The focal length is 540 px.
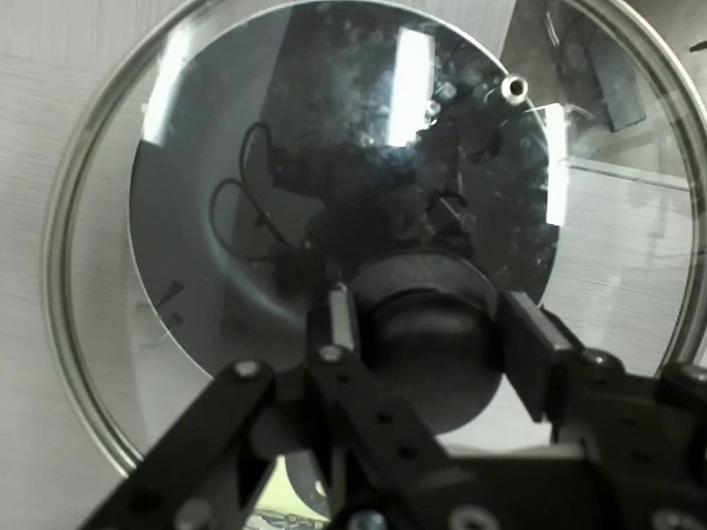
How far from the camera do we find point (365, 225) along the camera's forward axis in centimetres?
20.7

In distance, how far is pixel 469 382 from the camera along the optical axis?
161 mm

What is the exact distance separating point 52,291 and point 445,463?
168 millimetres

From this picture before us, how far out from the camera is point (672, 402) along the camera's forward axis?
12.1cm

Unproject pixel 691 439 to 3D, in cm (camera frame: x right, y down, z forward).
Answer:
(7.2, 3.8, 12.0)

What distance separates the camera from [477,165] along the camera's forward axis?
0.207m

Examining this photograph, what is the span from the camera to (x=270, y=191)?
0.201 m

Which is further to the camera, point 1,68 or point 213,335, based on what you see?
point 1,68

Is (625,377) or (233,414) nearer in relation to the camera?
(233,414)

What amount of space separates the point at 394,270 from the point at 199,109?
9.1 centimetres

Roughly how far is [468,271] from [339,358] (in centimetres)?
7.0

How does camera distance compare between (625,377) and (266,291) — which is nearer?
(625,377)

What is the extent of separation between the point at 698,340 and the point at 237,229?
192 mm

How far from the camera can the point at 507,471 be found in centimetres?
9.5

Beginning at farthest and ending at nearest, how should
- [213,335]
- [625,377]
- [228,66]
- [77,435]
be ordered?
[77,435] → [213,335] → [228,66] → [625,377]

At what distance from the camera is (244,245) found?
20.6 centimetres

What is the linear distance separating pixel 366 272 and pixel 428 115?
0.214ft

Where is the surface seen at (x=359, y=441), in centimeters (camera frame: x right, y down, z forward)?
(0.1, 3.1, 9.4)

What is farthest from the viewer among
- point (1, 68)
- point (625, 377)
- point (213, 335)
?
point (1, 68)

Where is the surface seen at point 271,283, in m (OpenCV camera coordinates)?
(-0.032, 0.007, 0.210)

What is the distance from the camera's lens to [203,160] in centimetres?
19.7

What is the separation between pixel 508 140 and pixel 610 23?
5.3 centimetres

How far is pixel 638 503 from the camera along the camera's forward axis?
7.8cm
